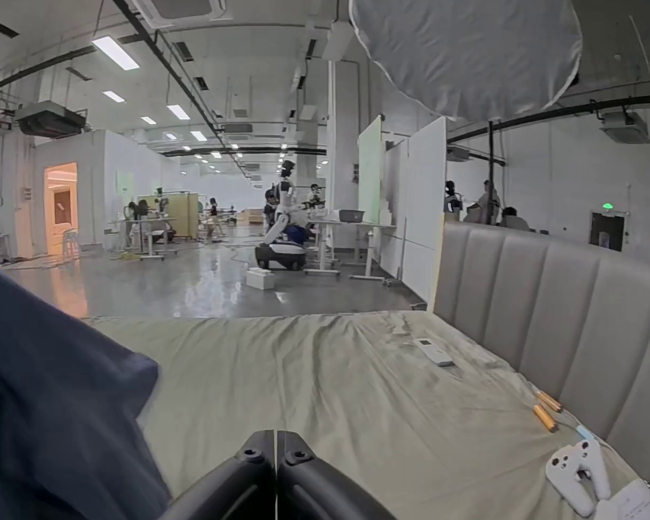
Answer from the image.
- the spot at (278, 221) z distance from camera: 4.11 m
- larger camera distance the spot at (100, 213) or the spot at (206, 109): the spot at (206, 109)
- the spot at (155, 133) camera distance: 6.71 m
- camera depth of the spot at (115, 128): 6.10 m
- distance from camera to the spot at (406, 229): 3.45 m
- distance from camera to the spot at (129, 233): 5.65 m
